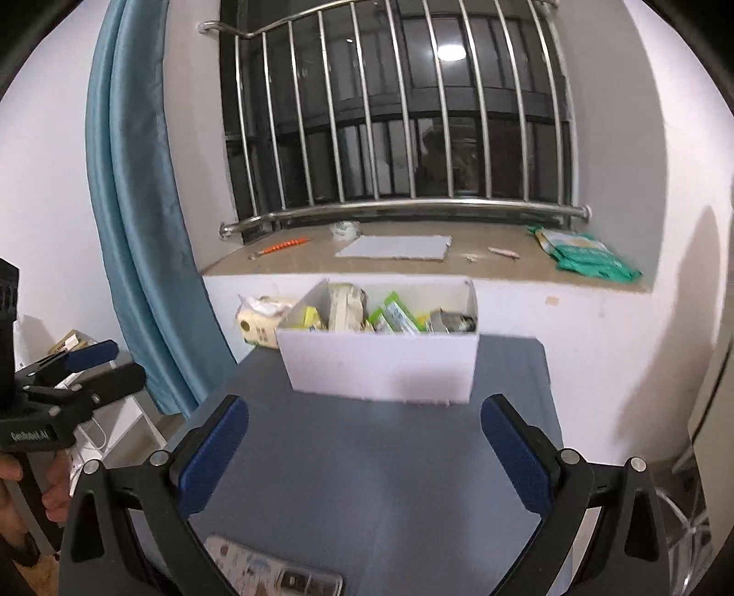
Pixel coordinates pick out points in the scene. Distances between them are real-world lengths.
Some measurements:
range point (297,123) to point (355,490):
44.1 inches
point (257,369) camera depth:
19.9 inches
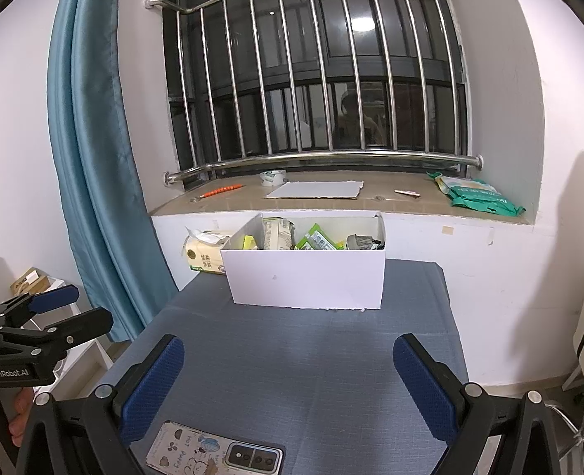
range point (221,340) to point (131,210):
21.3 inches
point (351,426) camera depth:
9.2 inches
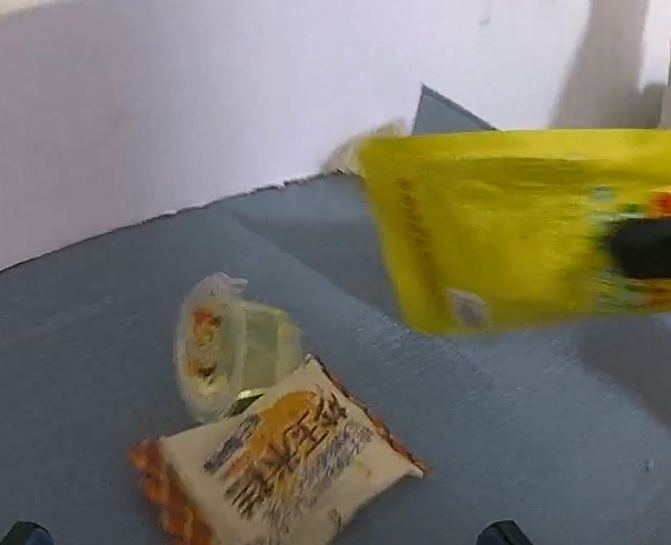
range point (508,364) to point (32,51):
8.9 inches
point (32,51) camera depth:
6.0 inches
